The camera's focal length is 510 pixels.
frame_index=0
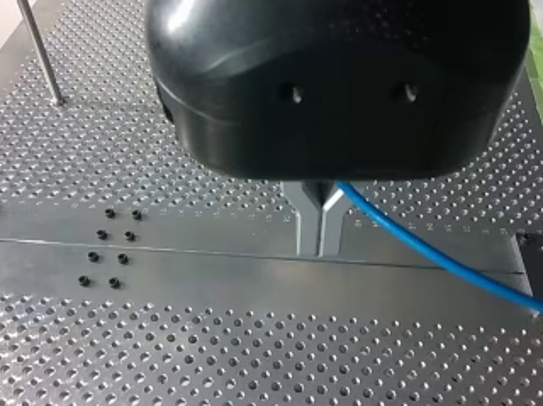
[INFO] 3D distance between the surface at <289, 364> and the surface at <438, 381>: 13.3 centimeters.
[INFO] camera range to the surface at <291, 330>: 48.3 centimeters.
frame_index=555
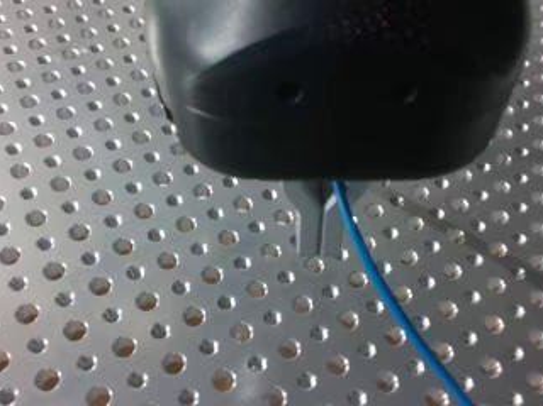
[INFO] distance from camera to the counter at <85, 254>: 22.0 centimeters.
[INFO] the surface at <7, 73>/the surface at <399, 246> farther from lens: The surface at <7, 73>.
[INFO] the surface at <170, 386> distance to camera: 19.1 centimeters.
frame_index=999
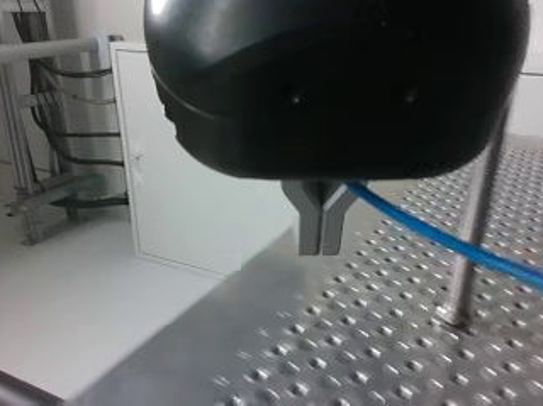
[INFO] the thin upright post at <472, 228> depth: 25.0 centimeters.
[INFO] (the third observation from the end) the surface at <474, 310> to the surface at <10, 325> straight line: 44.2 centimeters.
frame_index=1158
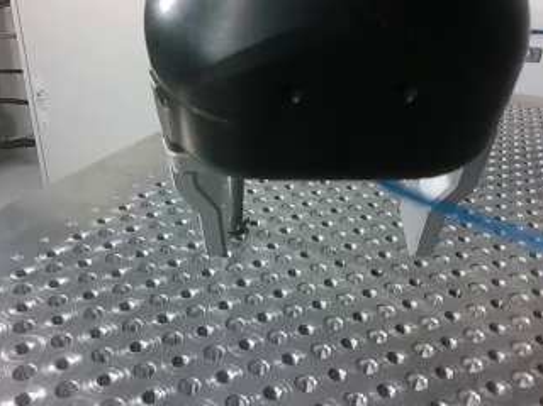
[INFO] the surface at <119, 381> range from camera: 19.7 centimeters.
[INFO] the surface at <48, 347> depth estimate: 21.1 centimeters.
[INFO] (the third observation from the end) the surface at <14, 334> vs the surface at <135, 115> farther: The surface at <135, 115>.
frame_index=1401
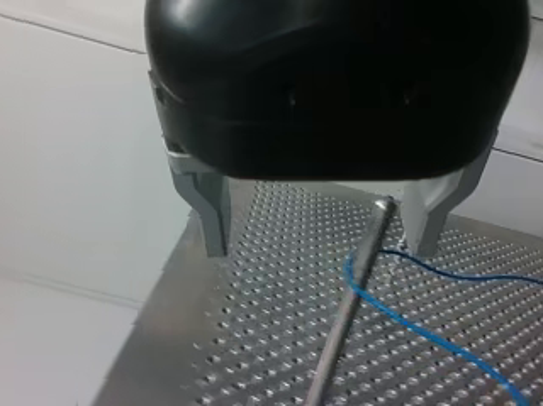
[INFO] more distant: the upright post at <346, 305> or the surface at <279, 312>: The surface at <279, 312>.
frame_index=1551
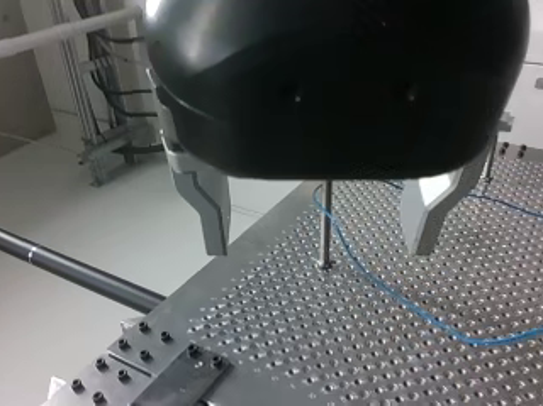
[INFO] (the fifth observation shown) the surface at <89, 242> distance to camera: 139.6 centimeters.
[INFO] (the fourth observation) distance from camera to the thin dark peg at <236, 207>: 29.8 centimeters.
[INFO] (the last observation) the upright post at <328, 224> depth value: 60.5 centimeters.
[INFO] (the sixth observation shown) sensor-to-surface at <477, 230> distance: 68.8 centimeters.
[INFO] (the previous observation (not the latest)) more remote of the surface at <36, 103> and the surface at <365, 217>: The surface at <36, 103>.
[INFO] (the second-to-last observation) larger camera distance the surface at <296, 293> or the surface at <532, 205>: The surface at <532, 205>.
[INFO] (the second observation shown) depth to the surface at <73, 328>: 20.2 centimeters.
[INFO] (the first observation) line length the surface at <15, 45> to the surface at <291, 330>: 63.6 centimeters.
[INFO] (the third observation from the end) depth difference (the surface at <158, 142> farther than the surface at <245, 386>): 23.0 centimeters.
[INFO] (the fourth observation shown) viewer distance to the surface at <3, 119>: 193.7 centimeters.
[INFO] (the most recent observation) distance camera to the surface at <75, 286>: 176.2 centimeters.
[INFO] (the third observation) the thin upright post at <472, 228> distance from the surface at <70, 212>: 200.7 centimeters.
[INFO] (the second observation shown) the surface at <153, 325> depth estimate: 20.4 centimeters.
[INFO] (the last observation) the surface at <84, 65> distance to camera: 211.1 centimeters.
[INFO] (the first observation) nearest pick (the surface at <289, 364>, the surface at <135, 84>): The surface at <289, 364>.
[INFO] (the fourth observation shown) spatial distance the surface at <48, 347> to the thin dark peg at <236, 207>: 12.6 centimeters.
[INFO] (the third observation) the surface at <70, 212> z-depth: 205.0 centimeters.
